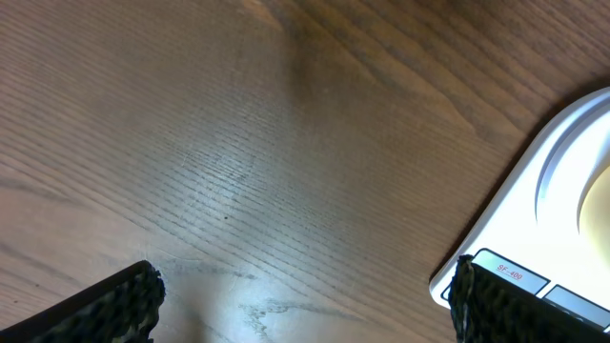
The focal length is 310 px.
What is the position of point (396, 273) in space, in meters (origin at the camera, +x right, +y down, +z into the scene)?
(0.075, 0.085, 0.257)

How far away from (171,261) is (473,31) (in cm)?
28.5

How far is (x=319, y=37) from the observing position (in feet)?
0.697

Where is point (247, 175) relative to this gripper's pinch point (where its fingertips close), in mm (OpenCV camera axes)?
(-44, -31, 139)

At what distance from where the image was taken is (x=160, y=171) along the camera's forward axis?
0.758 feet

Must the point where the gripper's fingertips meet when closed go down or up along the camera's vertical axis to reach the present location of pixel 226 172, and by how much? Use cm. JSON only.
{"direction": "up", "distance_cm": 3.3}

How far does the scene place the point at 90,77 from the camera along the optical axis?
0.214 meters

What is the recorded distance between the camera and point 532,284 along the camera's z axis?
23.9 cm

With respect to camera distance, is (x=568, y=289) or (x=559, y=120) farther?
(x=568, y=289)

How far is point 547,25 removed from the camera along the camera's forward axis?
21.5 centimetres

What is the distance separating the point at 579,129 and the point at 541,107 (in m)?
0.033

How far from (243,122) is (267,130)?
18mm

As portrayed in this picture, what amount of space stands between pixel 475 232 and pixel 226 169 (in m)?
0.194

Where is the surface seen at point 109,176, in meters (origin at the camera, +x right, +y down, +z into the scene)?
(-0.149, 0.003, 0.231)

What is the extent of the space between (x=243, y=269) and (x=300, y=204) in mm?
73

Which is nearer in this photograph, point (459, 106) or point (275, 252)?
point (459, 106)

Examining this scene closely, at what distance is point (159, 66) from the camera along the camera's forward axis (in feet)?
0.702

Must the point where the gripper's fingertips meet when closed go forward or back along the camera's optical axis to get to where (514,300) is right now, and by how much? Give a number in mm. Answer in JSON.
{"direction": "back", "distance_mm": 25}

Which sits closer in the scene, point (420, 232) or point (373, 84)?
point (373, 84)

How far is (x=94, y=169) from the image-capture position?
22.9cm

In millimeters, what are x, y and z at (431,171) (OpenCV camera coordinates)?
(95, -1, 237)

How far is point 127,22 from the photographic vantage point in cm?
20.7

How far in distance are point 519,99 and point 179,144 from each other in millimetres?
253

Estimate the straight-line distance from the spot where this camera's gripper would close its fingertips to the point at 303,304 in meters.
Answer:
0.184

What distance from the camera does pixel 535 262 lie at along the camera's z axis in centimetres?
23.3
